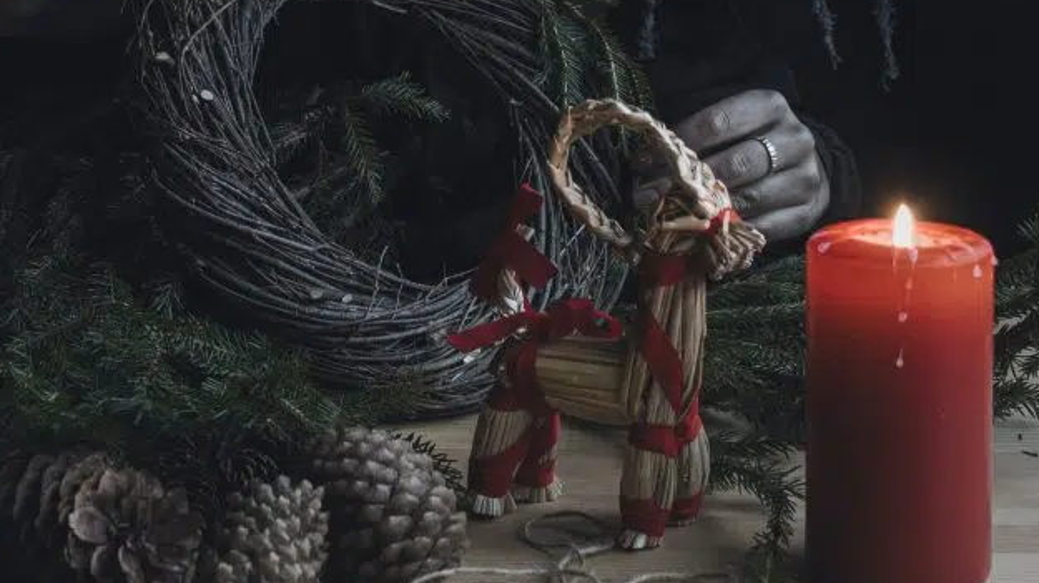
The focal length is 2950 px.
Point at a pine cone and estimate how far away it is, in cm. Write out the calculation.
Position in the image: (386, 510)
Opposite edges: (344, 431), (418, 573)
Span in pixels = sqrt((418 - 344)**2 + (573 - 431)**2) = 160 px
True span ~ 7.3 cm
Distance from the camera = focal length * true span / span in pixels = 2950 * 7.3 / 160 = 134.6 cm
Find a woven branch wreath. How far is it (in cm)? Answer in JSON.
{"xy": [240, 145], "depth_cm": 147.9}
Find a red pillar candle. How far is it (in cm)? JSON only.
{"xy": [900, 407], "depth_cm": 131.9}
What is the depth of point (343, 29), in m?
1.754
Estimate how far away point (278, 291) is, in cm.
146.7
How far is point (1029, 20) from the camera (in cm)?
209.2
